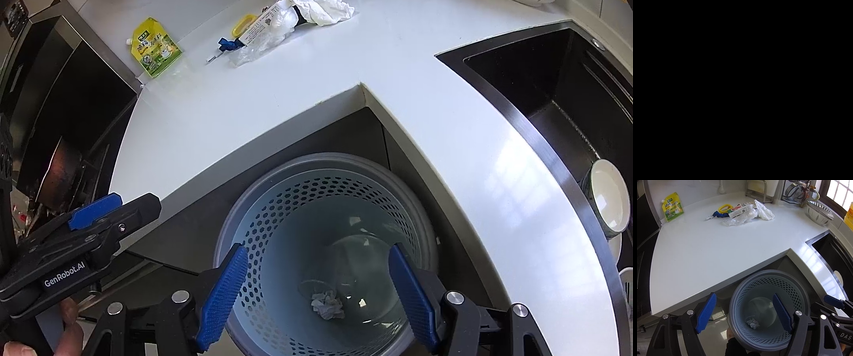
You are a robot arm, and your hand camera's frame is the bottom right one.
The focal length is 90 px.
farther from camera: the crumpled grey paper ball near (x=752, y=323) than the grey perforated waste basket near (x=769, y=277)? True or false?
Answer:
True.
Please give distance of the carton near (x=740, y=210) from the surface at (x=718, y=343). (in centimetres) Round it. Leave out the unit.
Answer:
108
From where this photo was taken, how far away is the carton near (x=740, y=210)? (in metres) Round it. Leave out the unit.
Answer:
0.33
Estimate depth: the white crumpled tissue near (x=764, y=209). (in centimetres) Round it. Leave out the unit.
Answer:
35
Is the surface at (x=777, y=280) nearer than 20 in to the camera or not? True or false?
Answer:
True.
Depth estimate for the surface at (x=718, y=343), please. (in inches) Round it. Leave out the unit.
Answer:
27
